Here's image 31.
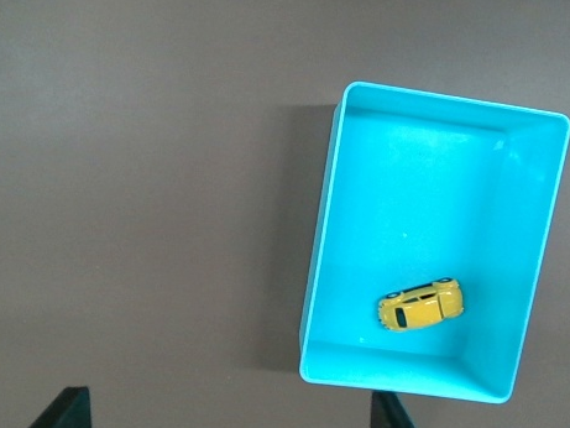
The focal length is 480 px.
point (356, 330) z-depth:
61.7 centimeters.
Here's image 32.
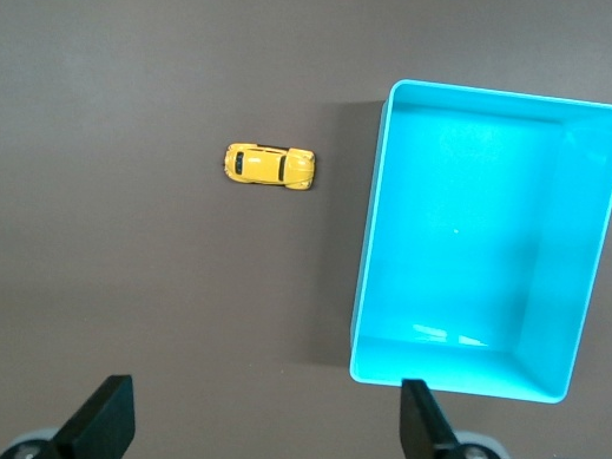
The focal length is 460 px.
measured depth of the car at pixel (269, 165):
52.8 centimeters.
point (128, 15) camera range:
52.8 centimeters.
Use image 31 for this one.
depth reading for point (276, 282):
60.6 centimeters.
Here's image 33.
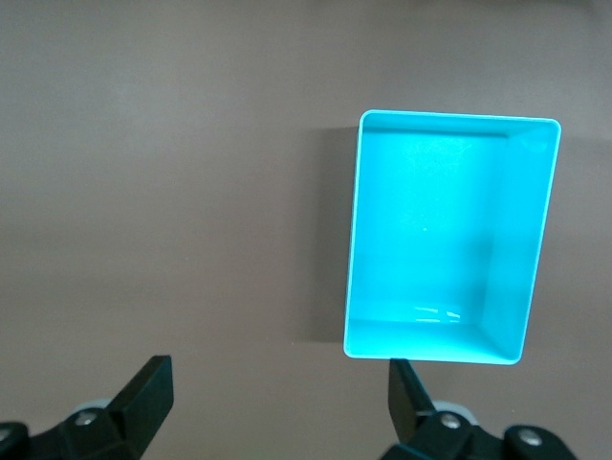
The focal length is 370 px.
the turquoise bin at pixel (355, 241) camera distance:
56.9 centimeters.
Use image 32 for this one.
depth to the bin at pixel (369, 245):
48.7 centimeters.
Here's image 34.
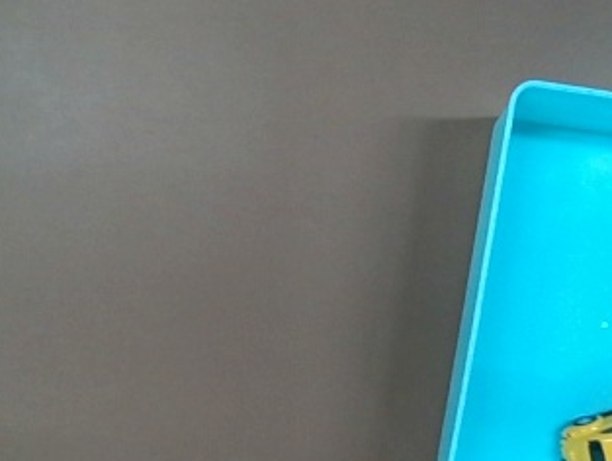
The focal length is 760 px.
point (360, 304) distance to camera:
59.9 centimeters.
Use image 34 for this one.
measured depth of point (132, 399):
61.2 centimeters.
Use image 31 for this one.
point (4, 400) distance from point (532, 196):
68.9 centimeters.
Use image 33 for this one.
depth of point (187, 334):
60.4 centimeters.
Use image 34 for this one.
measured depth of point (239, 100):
60.2 centimeters.
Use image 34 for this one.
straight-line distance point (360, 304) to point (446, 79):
18.7 centimeters.
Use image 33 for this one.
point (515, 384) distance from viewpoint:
61.2 centimeters.
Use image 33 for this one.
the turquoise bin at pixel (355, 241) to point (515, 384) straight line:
36.5 centimeters.
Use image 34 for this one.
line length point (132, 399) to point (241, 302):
12.0 centimeters.
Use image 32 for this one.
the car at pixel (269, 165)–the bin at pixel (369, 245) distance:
14.8 centimeters.
